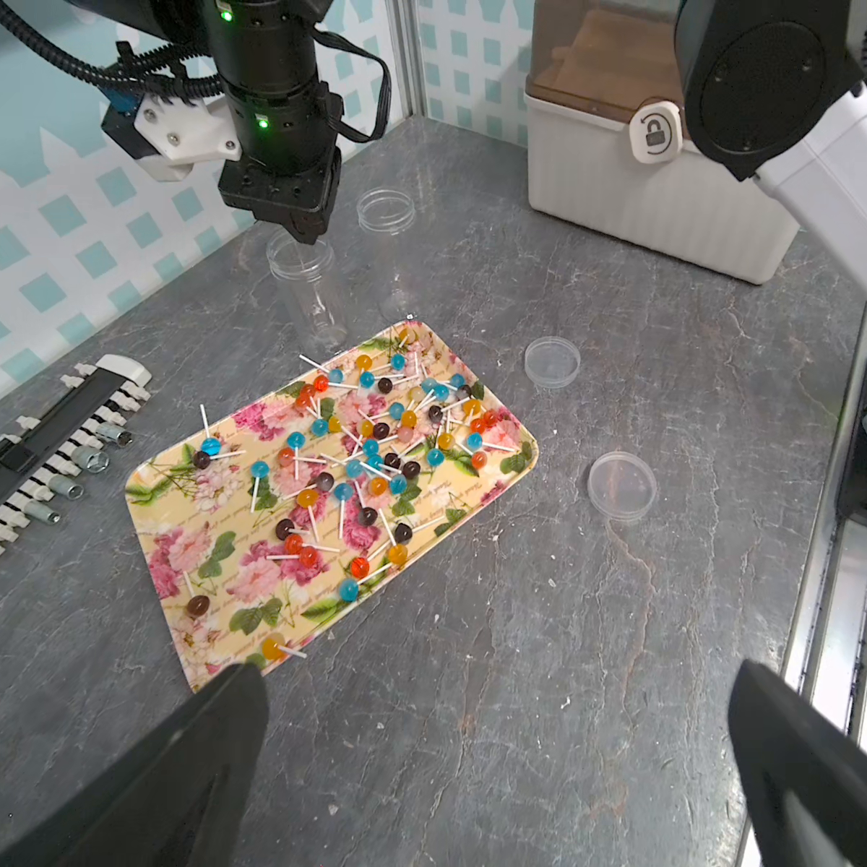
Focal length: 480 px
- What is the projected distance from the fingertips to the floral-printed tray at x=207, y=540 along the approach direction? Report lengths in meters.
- Approximately 0.242 meters
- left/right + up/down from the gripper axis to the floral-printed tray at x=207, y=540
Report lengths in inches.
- Left by 8.9 inches, down by 6.5 inches
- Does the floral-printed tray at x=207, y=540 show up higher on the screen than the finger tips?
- Yes
